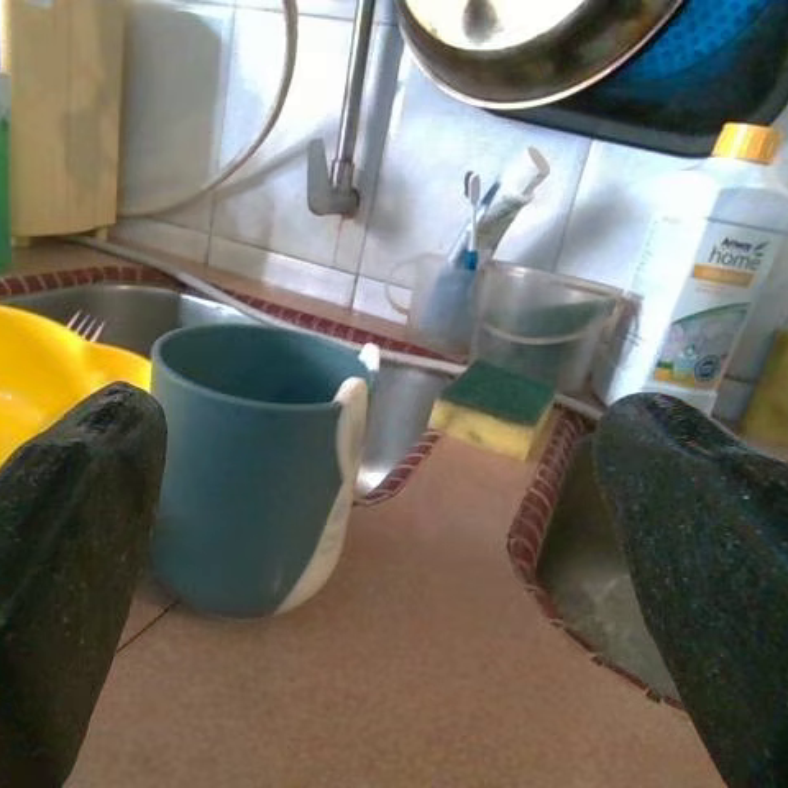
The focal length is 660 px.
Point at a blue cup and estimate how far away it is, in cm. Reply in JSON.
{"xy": [248, 465], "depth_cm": 20.9}
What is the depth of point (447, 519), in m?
0.346
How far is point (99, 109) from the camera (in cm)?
71.3
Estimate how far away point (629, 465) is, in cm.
9.1
